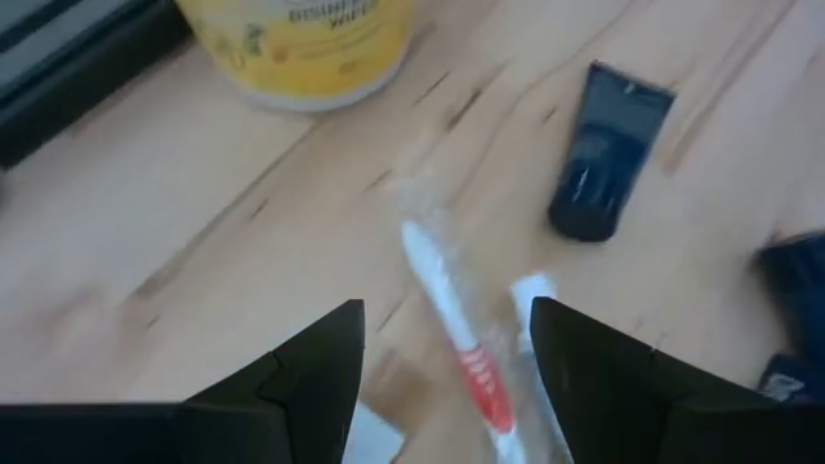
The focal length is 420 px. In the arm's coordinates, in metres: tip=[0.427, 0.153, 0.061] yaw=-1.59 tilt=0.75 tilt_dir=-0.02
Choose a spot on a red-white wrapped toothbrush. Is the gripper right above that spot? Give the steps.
Red-white wrapped toothbrush: at (444, 316)
Where the gripper would land: (440, 347)
Offset right in the image ≈ 0.001 m
Offset up in the image ≈ 0.013 m
Image right, in the arm's axes = (cos(yaw), sin(yaw)) = (cos(-1.59), sin(-1.59)) = (-0.019, -1.000)
Image up, in the arm's axes = (-sin(yaw), cos(yaw)) = (1.000, -0.019)
Move = offset right × image right + offset up × image up = 0.001 × (-0.019, -1.000) + 0.013 × (1.000, -0.019) = (0.013, -0.001) m
Target = tip + move = (0.427, 0.153) + (0.013, -0.001) = (0.440, 0.152) m
Length of the move = √(0.013² + (-0.001)²) = 0.013 m
Lined up (within 0.02 m)? 0.013 < 0.02, so yes
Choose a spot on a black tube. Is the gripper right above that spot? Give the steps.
Black tube: at (607, 187)
Where the gripper would land: (440, 347)
Offset right in the image ≈ 0.069 m
Offset up in the image ≈ 0.060 m
Image right, in the arm's axes = (cos(yaw), sin(yaw)) = (cos(-1.59), sin(-1.59)) = (-0.019, -1.000)
Image up, in the arm's axes = (-sin(yaw), cos(yaw)) = (1.000, -0.019)
Move = offset right × image right + offset up × image up = 0.069 × (-0.019, -1.000) + 0.060 × (1.000, -0.019) = (0.059, -0.070) m
Target = tip + move = (0.427, 0.153) + (0.059, -0.070) = (0.486, 0.083) m
Length of the move = √(0.059² + (-0.070)²) = 0.092 m
Lined up (within 0.02 m)? 0.092 ≥ 0.02, so no
